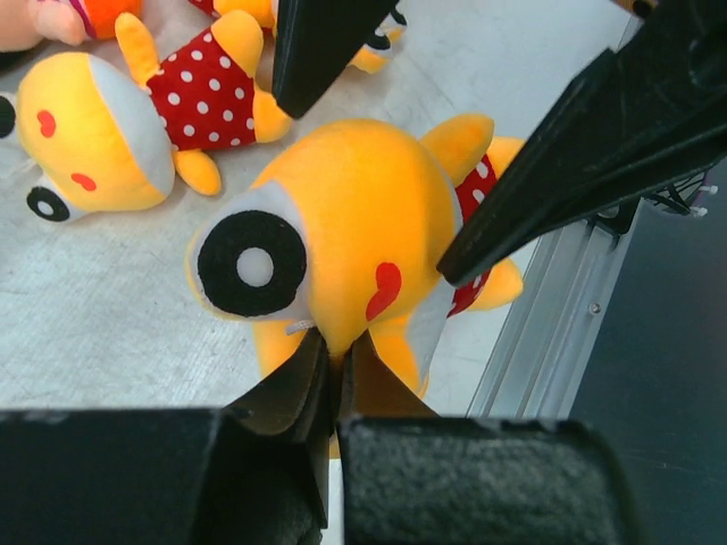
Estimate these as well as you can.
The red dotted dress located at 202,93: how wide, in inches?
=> About 3.0 in
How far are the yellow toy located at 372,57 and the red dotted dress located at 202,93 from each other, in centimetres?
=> About 13.4 cm
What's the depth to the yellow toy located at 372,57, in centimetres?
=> About 35.2 cm
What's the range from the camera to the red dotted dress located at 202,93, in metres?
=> About 0.328 m
